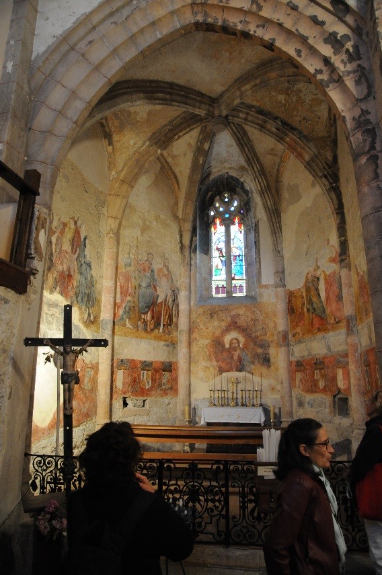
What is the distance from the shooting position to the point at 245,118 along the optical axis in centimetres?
1041

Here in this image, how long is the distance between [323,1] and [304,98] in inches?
168

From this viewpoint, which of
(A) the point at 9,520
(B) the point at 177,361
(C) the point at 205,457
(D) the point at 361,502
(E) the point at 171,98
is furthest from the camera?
(B) the point at 177,361

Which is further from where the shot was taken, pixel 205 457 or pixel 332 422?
pixel 332 422

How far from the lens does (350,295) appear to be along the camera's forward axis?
350 inches

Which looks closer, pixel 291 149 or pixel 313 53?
pixel 313 53

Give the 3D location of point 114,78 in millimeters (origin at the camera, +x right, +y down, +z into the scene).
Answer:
(-1110, -3042, 6173)

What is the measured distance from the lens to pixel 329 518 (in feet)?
6.55

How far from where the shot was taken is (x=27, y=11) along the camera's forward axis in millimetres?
5784

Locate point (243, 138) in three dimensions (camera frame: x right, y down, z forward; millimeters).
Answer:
(1434, -4106, 11678)

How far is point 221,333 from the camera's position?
12.5 meters

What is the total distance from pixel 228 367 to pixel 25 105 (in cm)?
878

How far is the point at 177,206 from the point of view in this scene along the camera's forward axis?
1294cm

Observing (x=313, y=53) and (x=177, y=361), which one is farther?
(x=177, y=361)

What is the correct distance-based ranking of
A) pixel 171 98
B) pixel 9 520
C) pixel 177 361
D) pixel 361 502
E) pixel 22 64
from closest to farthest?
1. pixel 361 502
2. pixel 9 520
3. pixel 22 64
4. pixel 171 98
5. pixel 177 361

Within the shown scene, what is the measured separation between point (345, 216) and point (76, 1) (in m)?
6.45

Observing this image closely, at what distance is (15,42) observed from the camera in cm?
560

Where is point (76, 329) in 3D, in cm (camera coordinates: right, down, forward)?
(-235, 87, 869)

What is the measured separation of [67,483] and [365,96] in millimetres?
5458

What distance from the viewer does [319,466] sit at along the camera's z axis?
2.18 metres

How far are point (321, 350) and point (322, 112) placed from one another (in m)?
5.52

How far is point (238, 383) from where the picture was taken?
12.0 meters

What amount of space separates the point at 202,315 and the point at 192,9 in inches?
318
